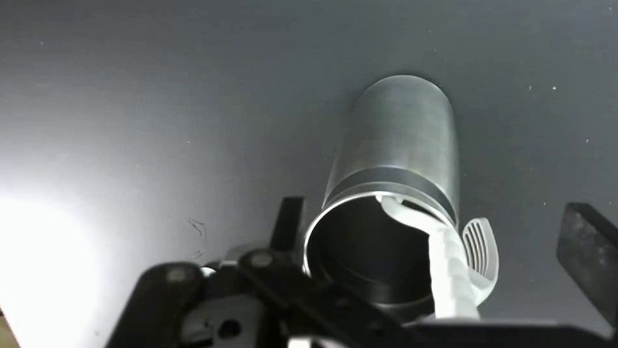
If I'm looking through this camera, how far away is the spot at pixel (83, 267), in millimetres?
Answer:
616 mm
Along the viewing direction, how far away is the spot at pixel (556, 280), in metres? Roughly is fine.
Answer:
0.48 m
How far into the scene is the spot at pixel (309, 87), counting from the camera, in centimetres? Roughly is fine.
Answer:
45 cm
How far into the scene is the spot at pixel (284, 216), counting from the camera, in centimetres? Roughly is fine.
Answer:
14 cm
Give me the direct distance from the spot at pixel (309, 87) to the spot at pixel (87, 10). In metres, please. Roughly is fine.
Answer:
0.23 m
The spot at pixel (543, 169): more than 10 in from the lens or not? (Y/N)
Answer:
Y
